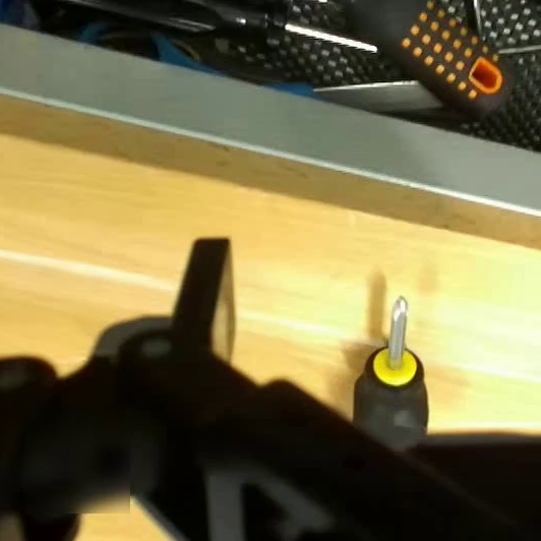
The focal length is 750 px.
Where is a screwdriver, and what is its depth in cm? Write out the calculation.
Position in the image: (435, 48)
Endpoints: (386, 56), (430, 0)
Size in pixels = √((430 − 386)² + (56 − 0)²) = 71 px
Physical size ≈ 2.7 cm
Depth = focal length × physical size ÷ size in pixels = 750 × 2.7 ÷ 71 = 28.5 cm
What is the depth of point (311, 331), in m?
0.256
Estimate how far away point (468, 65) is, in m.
0.302
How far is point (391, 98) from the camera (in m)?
0.325
